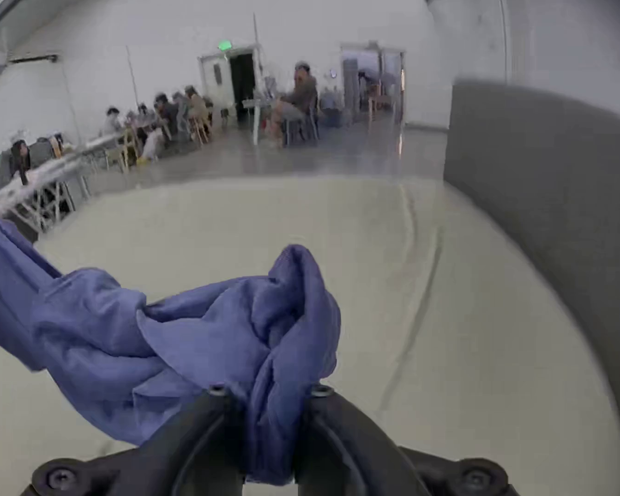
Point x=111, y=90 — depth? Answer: 196.6 in
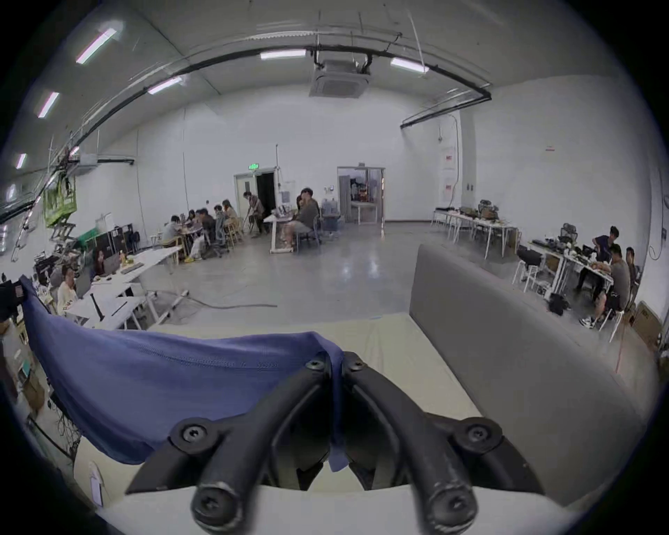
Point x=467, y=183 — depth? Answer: 219.6 in
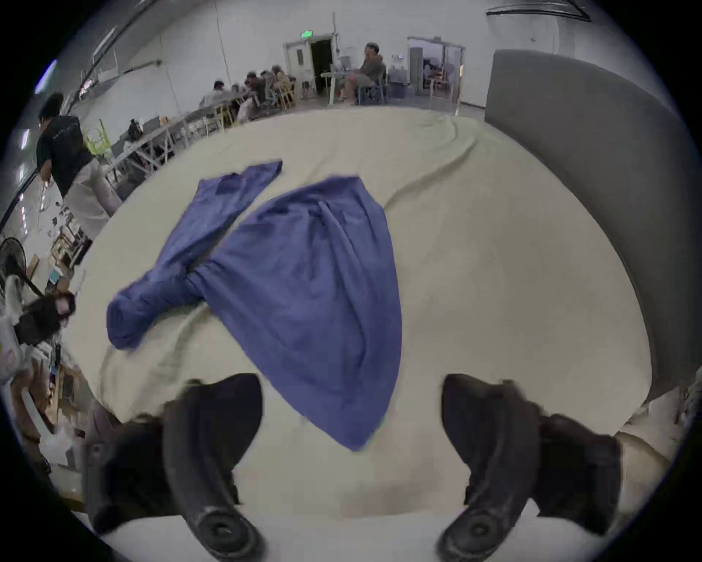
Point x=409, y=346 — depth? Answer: 7.3 in
